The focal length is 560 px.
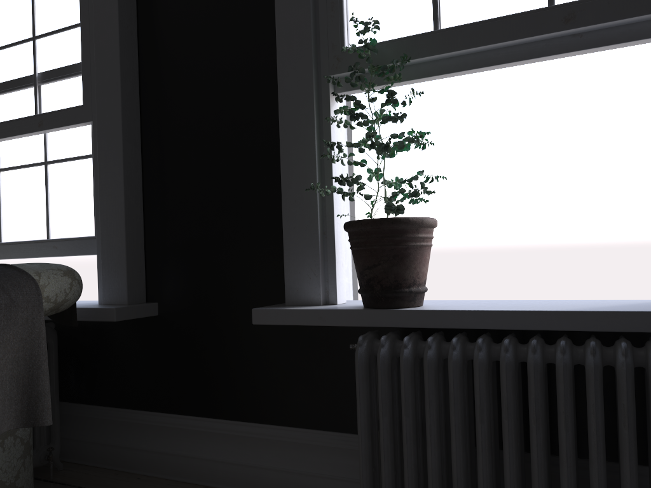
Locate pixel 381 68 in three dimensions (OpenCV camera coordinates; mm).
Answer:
(215, -715, 2155)

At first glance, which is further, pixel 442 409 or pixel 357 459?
pixel 357 459

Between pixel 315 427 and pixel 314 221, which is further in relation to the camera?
pixel 315 427

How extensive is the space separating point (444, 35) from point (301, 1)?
664mm

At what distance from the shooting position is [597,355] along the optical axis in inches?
69.3

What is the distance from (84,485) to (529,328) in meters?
2.34

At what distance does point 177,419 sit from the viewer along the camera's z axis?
2933 mm

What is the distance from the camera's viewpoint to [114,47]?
9.60 feet

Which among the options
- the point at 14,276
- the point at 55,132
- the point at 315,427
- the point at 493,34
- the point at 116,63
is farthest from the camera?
the point at 55,132

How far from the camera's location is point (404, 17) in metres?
2.31

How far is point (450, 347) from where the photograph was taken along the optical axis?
6.45 ft

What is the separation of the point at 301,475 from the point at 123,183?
5.57 feet

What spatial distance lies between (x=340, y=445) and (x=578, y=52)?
1.87 meters

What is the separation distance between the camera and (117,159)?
2.92 m

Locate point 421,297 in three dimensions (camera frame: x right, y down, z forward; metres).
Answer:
(0.37, 0.16, 2.18)

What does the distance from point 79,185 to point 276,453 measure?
1851 millimetres

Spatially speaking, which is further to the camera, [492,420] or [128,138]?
[128,138]

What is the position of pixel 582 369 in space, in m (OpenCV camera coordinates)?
(0.96, 0.43, 2.11)

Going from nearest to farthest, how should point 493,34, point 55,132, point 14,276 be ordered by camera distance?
point 14,276 < point 493,34 < point 55,132

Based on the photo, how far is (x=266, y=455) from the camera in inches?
106

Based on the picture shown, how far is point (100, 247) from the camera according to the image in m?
3.02

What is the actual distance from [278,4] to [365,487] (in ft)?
6.72

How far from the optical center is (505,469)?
1.86 meters
